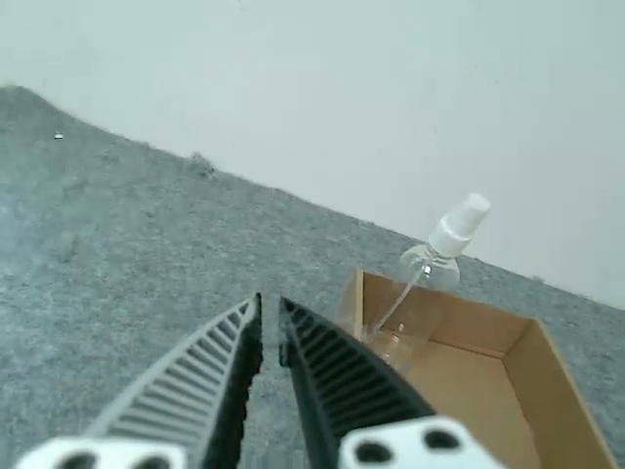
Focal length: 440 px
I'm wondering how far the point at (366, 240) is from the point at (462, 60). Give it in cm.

Roughly 22.1 cm in a straight line.

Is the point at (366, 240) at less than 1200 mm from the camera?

Yes

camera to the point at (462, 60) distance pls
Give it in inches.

About 18.0 in.

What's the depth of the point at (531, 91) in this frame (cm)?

Somewhere near 46.0 cm.

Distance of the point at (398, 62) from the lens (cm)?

47.3 cm or so.

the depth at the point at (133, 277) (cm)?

The camera is 39.7 cm from the point at (133, 277).

